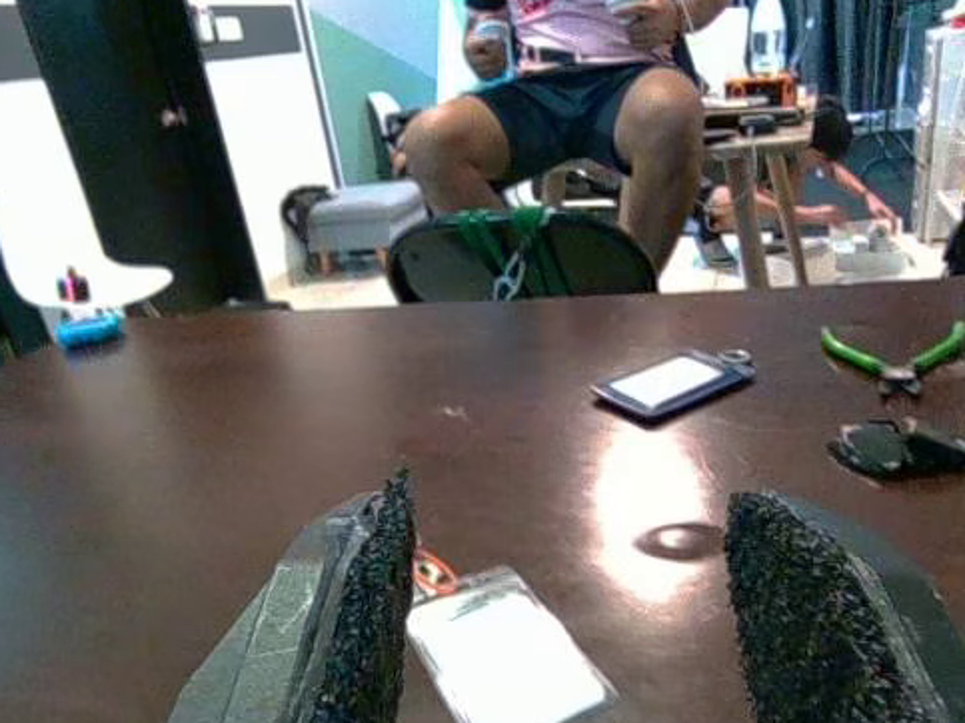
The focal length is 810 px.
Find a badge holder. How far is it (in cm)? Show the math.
Position in the image: (508, 662)
Endpoints: (438, 691), (560, 622)
Size in pixels = sqrt((560 - 438)^2 + (691 - 622)^2) = 140 px
Physical size: about 6.4 cm
Distance = focal length * physical size / size in pixels = 810 * 6.4 / 140 = 37.0 cm
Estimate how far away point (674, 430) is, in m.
0.53
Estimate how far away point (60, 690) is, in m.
0.38
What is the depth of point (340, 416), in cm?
63.9
